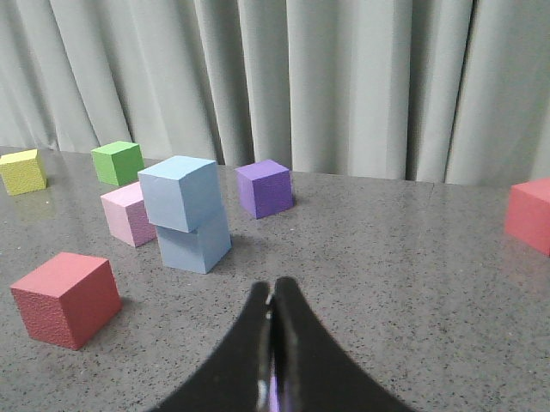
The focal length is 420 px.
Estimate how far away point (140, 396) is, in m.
0.336
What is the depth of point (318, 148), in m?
0.734
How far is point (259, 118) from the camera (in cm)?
75.2
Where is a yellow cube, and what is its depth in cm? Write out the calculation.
Location: (21, 169)
Edge pixels: (18, 153), (26, 192)
Apparent size = sqrt((26 - 18)^2 + (192 - 153)^2) = 40 px
Physical size: about 7.0 cm
Distance = focal length * physical size / apparent size = 420 * 7.0 / 40 = 73.5 cm
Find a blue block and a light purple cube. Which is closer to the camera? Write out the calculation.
Blue block: pixel (180, 186), depth: about 42.5 cm
Light purple cube: pixel (264, 182), depth: about 58.0 cm
Compare the depths: 42.5 < 58.0
Closer to the camera: blue block
